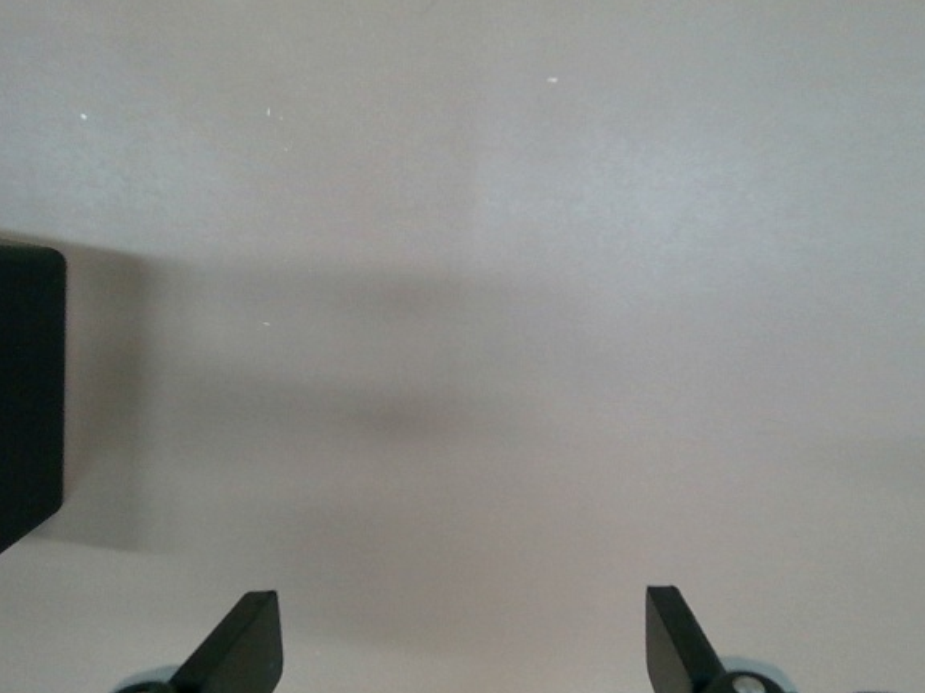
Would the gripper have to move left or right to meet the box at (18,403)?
Left
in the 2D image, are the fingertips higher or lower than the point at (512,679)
Higher
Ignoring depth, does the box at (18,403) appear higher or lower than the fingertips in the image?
Higher
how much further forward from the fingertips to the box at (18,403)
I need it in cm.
28.9 cm
